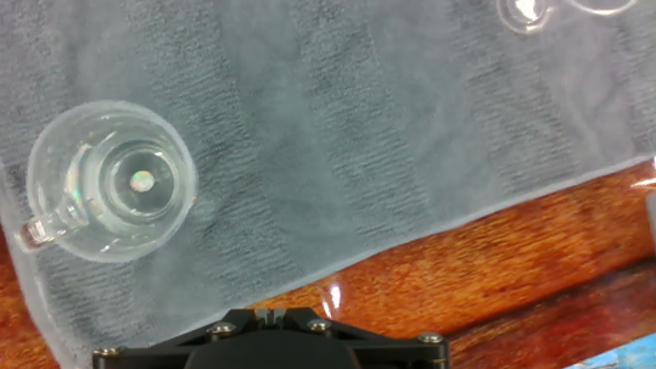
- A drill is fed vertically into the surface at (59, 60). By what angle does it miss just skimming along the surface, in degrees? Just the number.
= 89
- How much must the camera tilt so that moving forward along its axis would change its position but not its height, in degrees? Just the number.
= 81
